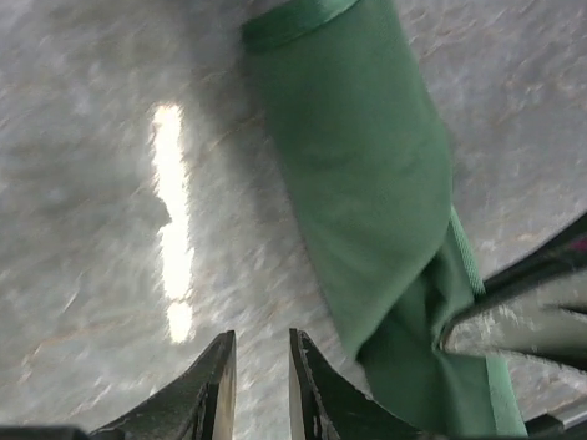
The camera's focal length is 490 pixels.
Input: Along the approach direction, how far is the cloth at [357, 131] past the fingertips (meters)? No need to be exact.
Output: 0.07 meters
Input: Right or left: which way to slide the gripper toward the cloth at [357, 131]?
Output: right
